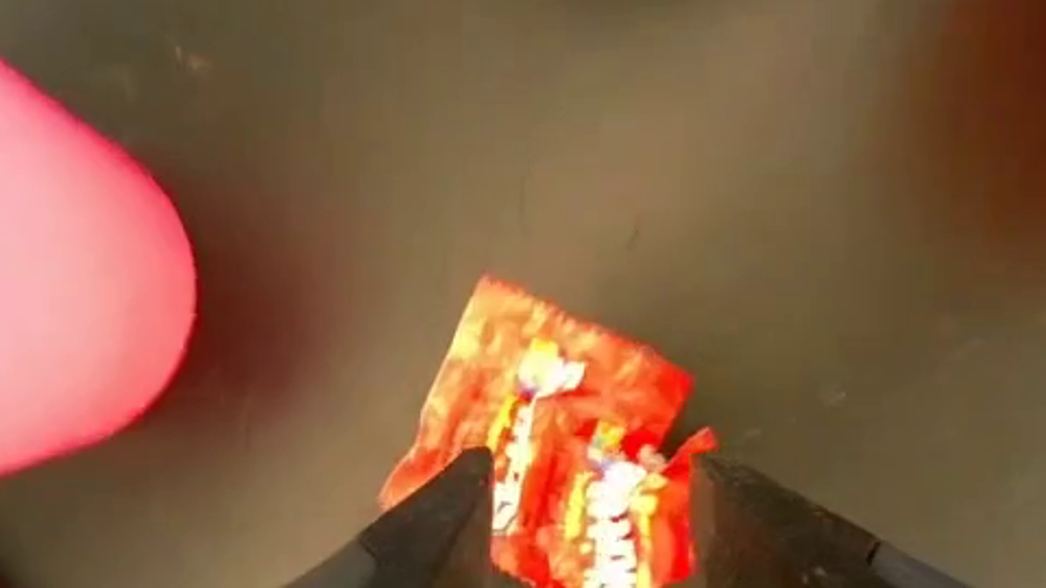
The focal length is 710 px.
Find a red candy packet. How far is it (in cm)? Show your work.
Location: (548, 382)
Opposite edges: (514, 576), (622, 341)
Span in pixels = √((622 - 514)² + (576 - 341)²) = 259 px
Actual span ≈ 8.6 cm
Depth = focal length × actual span / span in pixels = 710 × 8.6 / 259 = 23.6 cm
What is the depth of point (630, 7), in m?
0.238
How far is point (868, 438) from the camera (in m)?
0.232
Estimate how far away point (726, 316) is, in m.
0.235
